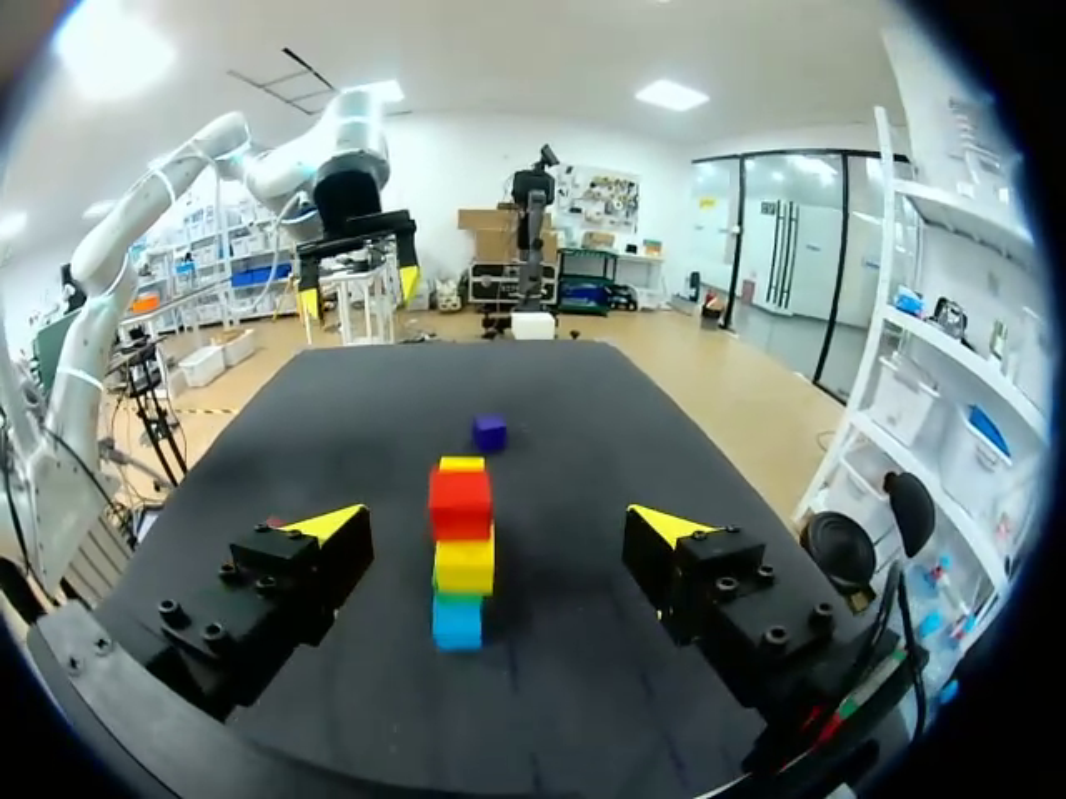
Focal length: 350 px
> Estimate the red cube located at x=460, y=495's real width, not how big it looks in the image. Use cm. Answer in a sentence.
A gripper closing on the red cube located at x=460, y=495 needs an opening of about 3.0 cm.
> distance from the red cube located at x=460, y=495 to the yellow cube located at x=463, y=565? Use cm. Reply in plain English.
Straight-line distance, the red cube located at x=460, y=495 to the yellow cube located at x=463, y=565: 3.7 cm.
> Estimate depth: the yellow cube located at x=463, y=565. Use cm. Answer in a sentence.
The z-distance from the camera to the yellow cube located at x=463, y=565 is 16.1 cm.
